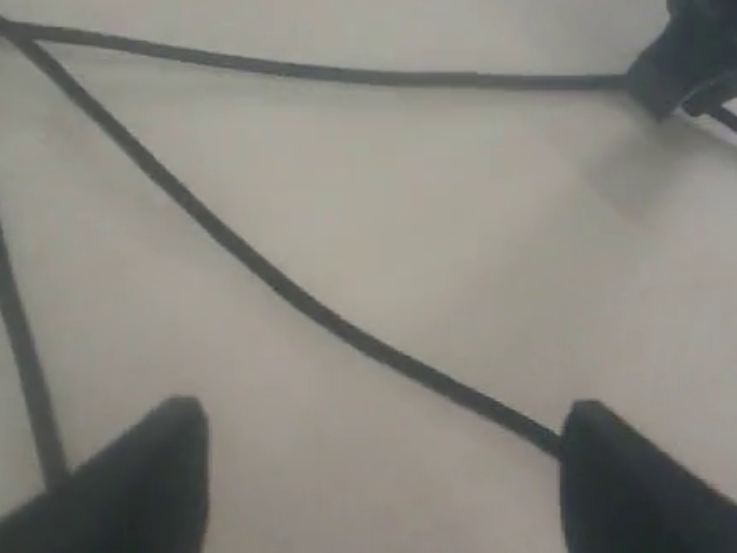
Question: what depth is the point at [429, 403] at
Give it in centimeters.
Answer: 29 centimeters

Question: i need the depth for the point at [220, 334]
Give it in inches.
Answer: 12 inches

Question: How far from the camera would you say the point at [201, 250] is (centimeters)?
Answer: 31 centimeters

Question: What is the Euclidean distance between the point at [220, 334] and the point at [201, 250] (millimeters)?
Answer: 37 millimeters

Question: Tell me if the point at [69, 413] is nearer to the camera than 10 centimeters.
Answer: No

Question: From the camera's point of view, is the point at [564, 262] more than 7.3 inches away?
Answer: Yes

